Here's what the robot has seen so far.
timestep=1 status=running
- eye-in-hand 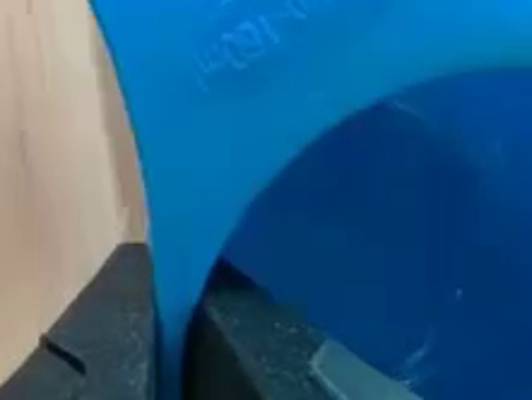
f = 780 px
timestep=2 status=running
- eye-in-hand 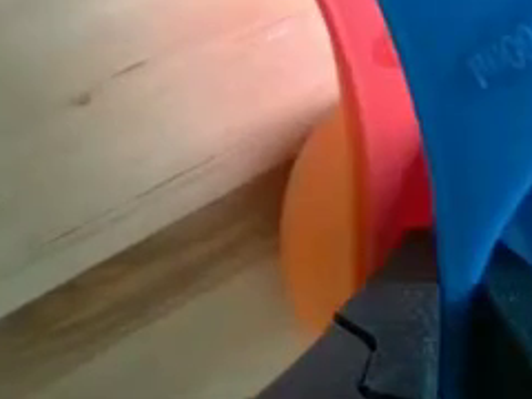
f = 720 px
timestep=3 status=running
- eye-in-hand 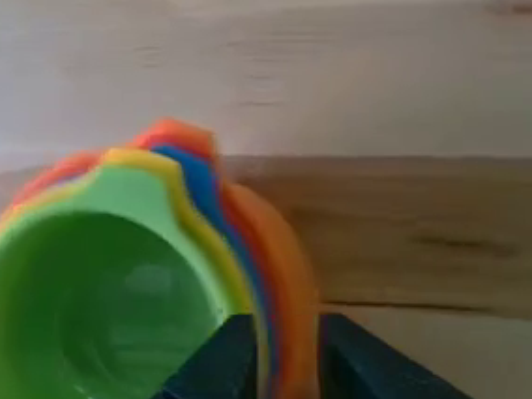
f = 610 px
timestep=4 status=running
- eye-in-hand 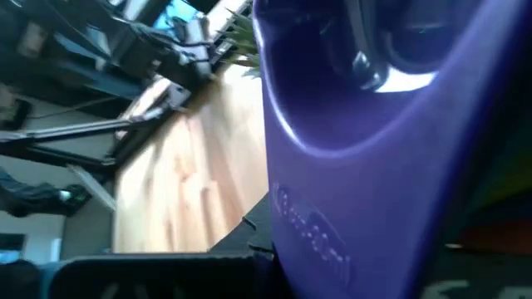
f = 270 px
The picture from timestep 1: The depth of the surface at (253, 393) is 3in.
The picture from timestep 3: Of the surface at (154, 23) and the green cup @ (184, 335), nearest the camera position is the green cup @ (184, 335).
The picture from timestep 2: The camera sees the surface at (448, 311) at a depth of 3in.
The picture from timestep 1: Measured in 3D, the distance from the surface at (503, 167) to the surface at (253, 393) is 3in.
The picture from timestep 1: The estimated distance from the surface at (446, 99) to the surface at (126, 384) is 3in.
